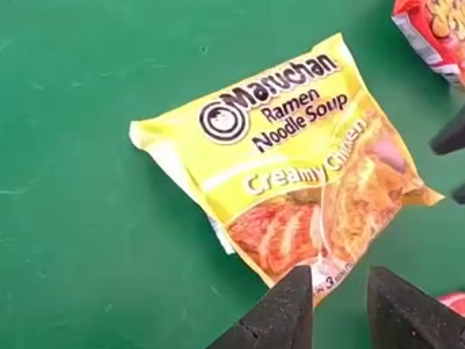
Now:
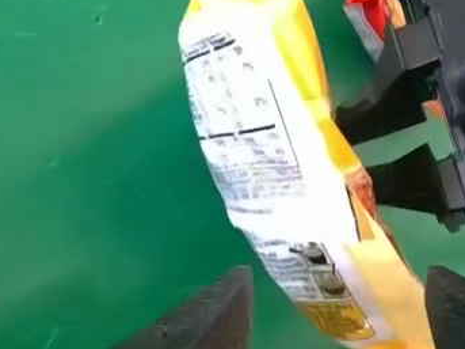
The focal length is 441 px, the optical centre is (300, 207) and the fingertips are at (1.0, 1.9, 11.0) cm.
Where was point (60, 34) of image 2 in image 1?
[180, 62]
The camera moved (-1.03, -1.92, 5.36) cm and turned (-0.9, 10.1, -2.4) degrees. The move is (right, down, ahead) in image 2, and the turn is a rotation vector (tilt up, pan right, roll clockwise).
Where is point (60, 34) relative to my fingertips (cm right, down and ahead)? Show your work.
Match in image 1: (180, 62)
Lens distortion: small, but the point shifts too little to triangulate reliably
Depth ≈ 15.8 cm
Right of the camera = (x - centre x) * depth / focal length = (60 - 300) * 15.8 / 441 = -8.6 cm
Down from the camera = (y - centre y) * depth / focal length = (34 - 207) * 15.8 / 441 = -6.2 cm
Offset = (right, down, depth) - fingertips = (-8.6, -6.2, 15.8) - (1.0, 1.9, 11.0) = (-9.6, -8.1, 4.8) cm
Between the fingers? no
